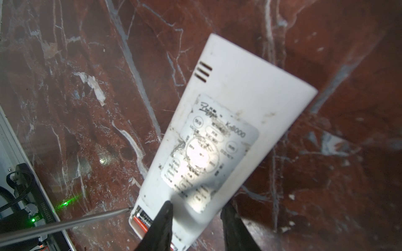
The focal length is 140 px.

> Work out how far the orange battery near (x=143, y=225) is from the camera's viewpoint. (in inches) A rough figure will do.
4 inches
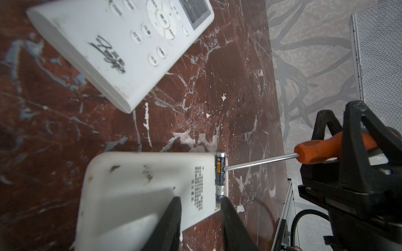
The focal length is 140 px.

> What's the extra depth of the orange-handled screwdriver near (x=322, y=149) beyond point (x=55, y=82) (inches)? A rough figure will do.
3 inches
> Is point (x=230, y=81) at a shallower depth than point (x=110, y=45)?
No
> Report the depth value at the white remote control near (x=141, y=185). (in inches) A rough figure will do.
3 inches
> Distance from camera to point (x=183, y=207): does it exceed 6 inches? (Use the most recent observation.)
No
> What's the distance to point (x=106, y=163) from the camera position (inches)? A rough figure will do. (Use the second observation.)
3 inches
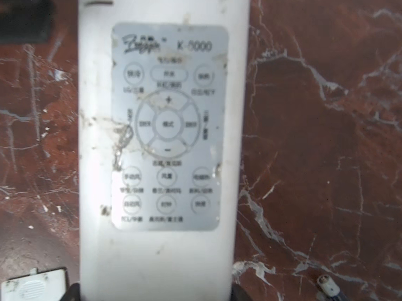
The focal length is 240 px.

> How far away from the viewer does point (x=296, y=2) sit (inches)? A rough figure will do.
10 inches
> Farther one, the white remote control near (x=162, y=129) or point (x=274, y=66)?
Point (x=274, y=66)
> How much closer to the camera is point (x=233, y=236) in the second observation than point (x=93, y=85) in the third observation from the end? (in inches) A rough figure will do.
3 inches
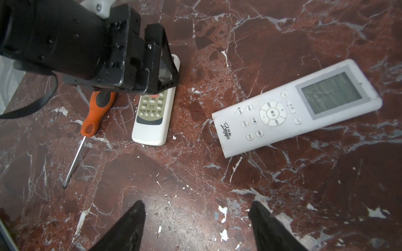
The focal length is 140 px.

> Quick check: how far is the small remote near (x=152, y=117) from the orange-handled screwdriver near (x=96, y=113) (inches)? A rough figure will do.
4 inches
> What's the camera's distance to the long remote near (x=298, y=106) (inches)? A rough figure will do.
6 inches
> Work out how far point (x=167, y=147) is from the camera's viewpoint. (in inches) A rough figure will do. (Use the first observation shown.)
4 inches
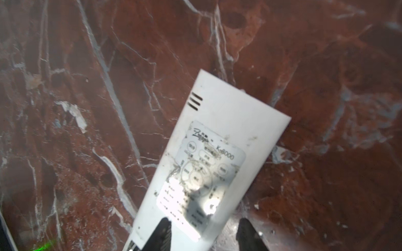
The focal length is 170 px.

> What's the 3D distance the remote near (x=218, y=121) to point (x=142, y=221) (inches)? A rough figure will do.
3 inches
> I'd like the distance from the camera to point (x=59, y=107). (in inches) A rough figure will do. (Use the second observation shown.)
3 inches
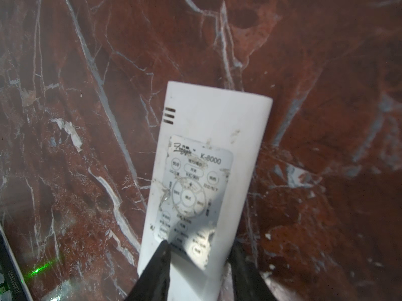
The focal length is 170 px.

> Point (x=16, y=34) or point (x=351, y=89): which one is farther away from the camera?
Point (x=16, y=34)
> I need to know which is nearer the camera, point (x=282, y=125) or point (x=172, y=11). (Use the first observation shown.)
Point (x=282, y=125)
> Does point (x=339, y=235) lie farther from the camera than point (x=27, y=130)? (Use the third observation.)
Yes
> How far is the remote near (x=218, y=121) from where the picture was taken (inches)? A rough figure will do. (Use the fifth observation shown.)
4 inches
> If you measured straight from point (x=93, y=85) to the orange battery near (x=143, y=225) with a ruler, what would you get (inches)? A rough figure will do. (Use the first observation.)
5 inches
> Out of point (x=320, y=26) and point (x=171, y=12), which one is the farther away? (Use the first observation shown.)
Point (x=171, y=12)
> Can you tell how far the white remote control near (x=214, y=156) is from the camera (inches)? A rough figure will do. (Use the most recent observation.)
3 inches
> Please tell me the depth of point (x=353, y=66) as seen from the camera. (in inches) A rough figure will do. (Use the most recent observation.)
3 inches
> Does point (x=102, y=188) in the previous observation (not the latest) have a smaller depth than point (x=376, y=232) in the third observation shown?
Yes
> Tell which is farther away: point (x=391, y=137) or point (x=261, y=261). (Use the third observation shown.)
Point (x=391, y=137)
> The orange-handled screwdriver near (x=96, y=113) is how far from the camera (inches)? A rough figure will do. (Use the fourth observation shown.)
9 inches
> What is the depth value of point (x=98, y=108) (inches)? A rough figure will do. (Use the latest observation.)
6 inches
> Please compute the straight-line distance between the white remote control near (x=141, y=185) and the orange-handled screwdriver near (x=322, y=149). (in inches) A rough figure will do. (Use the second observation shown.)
7 inches
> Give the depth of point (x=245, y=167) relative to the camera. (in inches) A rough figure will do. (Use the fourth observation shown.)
7 inches
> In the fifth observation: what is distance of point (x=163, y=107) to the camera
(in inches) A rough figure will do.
5 inches
